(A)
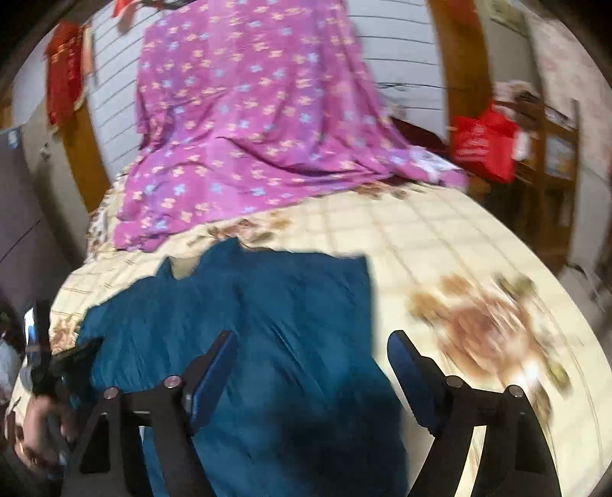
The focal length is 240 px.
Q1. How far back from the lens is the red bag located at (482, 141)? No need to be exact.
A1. 65 cm.

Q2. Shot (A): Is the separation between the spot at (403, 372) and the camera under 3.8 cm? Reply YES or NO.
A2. NO.

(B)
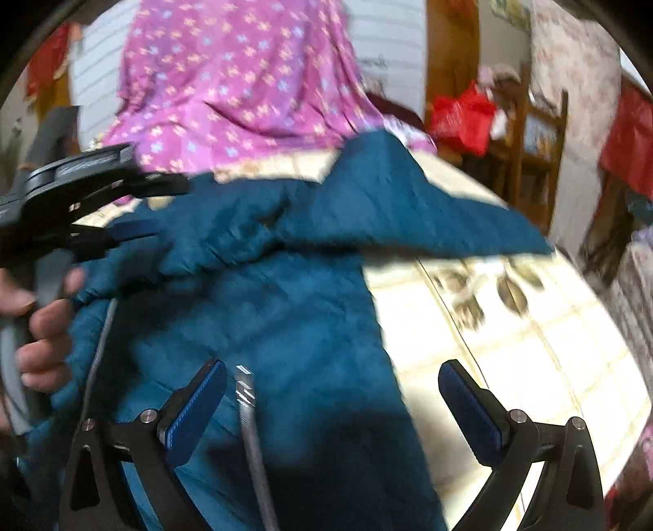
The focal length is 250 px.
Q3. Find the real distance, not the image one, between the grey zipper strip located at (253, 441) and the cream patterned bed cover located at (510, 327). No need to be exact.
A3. 25 cm.

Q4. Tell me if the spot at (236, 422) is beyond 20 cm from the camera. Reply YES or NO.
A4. NO.

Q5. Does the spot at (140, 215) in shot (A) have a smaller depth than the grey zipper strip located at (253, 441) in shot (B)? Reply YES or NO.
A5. NO.

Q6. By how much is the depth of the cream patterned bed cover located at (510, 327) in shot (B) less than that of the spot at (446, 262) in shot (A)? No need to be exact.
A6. 14 cm.

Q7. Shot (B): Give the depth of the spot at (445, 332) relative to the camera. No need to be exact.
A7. 20 cm.

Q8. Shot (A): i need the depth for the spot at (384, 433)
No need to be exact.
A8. 16 cm.

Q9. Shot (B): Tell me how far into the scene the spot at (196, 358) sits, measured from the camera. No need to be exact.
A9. 17 cm.

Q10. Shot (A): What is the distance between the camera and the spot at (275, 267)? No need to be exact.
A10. 35 cm.

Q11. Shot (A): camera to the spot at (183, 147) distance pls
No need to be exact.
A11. 69 cm.

